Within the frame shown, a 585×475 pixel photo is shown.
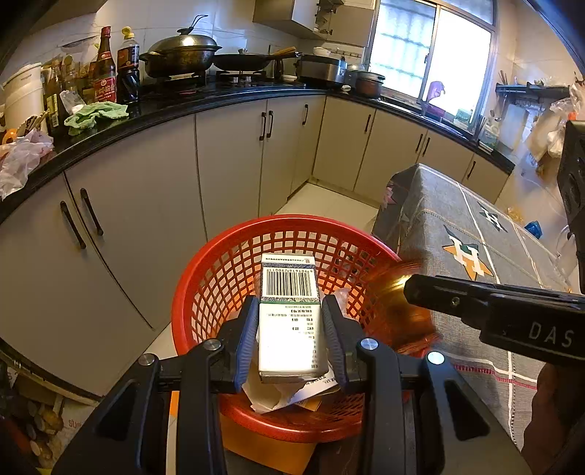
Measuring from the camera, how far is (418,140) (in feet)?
3.905

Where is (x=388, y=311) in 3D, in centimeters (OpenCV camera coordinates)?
(6.7, 4.7, 13.9)

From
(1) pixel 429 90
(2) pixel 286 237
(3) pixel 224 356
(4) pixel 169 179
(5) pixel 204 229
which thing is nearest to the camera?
(3) pixel 224 356

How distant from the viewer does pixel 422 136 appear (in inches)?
45.66

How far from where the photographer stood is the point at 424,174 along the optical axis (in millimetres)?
428

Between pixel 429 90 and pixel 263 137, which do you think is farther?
pixel 429 90

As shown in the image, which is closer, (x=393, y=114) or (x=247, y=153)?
(x=247, y=153)

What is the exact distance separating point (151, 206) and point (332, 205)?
1.277m

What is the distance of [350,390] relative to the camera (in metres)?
0.064

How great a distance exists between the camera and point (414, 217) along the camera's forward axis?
1.054ft

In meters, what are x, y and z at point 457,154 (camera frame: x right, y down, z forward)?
(1.098, -0.583, 1.097)

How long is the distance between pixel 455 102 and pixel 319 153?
1359mm

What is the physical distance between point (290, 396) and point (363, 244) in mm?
161

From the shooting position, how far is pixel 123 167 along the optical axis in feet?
1.273

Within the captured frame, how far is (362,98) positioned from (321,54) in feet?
1.454

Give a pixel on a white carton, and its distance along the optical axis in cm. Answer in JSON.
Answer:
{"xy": [290, 318], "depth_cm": 11.3}

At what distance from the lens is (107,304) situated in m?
0.460

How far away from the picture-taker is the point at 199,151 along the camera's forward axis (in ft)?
1.980

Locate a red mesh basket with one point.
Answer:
(204,288)
